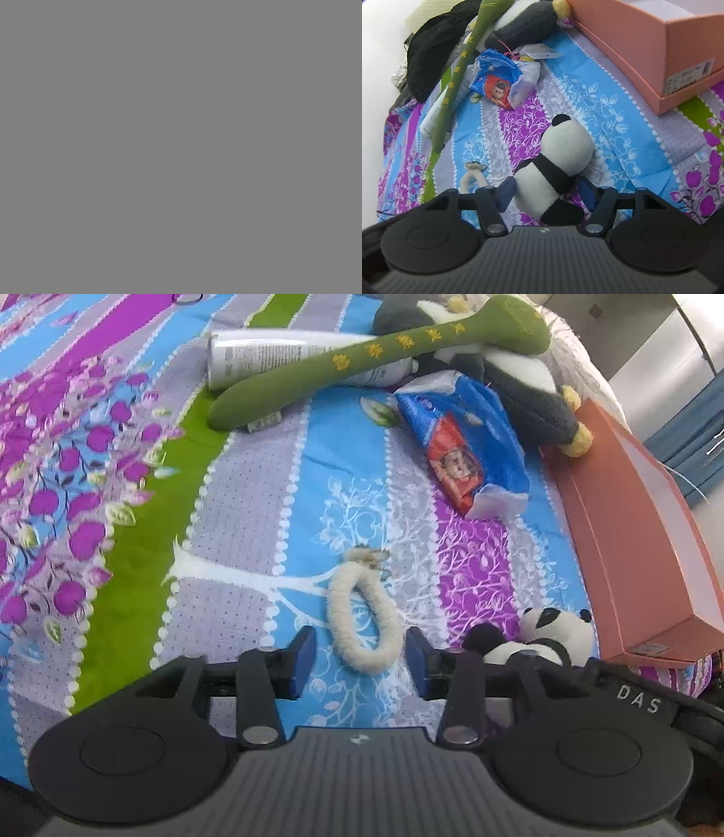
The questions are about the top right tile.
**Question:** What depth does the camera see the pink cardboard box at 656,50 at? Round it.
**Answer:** 11 centimetres

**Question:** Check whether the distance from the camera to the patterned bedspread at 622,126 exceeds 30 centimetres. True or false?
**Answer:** false

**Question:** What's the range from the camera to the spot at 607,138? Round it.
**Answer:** 18 centimetres

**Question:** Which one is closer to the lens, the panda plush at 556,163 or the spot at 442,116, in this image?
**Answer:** the panda plush at 556,163

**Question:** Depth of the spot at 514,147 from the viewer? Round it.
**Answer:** 24 centimetres

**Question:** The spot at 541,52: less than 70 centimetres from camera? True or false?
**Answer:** true

